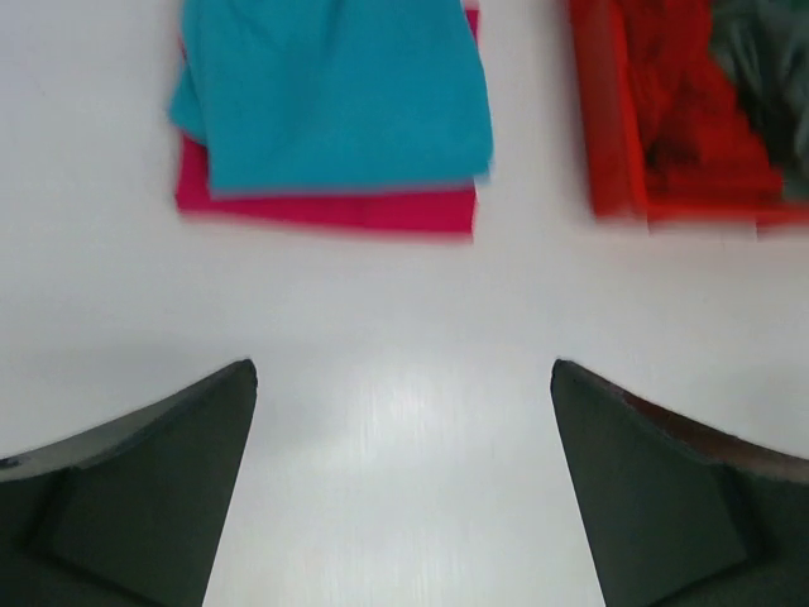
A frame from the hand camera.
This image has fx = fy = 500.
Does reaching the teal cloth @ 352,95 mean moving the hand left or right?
left
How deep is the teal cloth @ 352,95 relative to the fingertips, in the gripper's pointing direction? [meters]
0.279
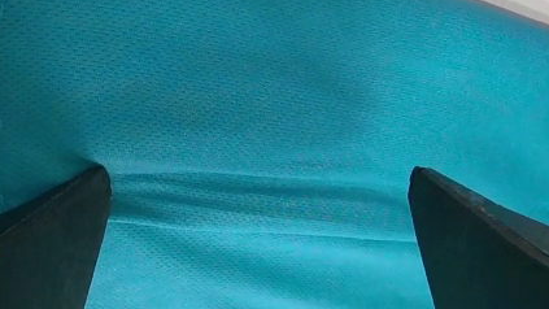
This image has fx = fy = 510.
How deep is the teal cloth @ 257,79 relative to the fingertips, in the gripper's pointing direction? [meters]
0.020
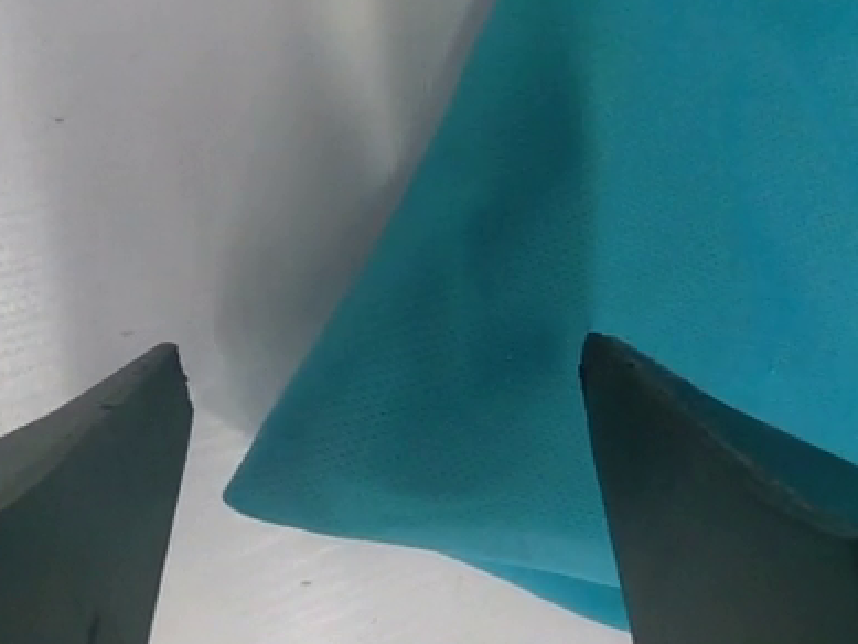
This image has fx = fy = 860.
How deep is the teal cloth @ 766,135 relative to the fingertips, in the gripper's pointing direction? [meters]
0.042
